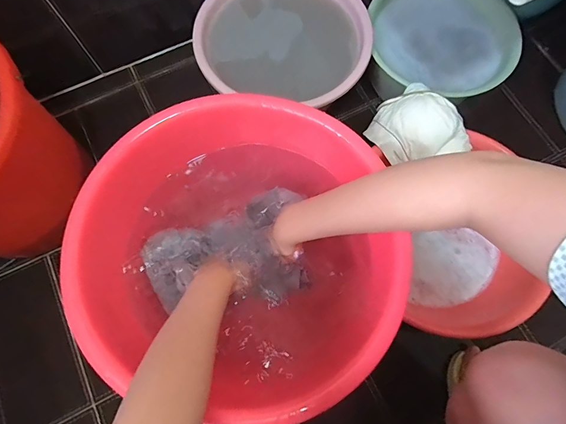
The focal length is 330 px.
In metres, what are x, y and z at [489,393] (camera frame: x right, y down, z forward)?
(0.177, 0.156, 0.285)

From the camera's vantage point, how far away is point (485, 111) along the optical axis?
0.79 m

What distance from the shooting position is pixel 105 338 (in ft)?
1.12

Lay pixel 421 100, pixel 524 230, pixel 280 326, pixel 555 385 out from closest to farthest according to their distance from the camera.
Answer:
1. pixel 524 230
2. pixel 555 385
3. pixel 280 326
4. pixel 421 100

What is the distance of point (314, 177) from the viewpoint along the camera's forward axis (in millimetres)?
485

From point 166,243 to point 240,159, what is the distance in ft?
0.52

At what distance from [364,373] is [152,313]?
0.884 ft

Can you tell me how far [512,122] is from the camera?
2.474 feet

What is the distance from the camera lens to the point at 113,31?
0.72 m

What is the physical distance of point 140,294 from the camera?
16.96 inches

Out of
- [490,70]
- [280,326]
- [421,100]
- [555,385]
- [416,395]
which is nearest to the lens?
[555,385]

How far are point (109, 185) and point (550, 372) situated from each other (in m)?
0.47

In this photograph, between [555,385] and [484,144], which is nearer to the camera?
[555,385]

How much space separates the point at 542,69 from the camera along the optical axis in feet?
2.68

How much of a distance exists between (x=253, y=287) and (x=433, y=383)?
0.58 meters

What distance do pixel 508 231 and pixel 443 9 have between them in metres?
0.67

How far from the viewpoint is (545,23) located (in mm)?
769

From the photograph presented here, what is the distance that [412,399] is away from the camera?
0.74 metres

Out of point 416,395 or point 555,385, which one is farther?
point 416,395

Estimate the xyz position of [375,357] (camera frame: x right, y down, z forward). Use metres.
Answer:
(0.091, 0.144, 0.329)

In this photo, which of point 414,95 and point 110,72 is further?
point 110,72

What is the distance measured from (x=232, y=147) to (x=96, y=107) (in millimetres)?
521

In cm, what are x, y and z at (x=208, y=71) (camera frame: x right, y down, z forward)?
(-14.2, -26.7, 63.0)
